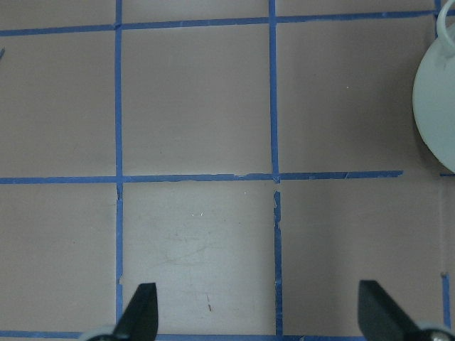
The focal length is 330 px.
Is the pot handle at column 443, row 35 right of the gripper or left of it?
right

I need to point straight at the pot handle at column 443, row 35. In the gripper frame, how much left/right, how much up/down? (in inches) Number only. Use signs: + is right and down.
[10.5, -8.1]

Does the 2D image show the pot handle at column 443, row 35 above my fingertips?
yes

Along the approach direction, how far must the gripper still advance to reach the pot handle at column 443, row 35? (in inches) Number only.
11.4

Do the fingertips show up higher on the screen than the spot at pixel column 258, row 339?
yes

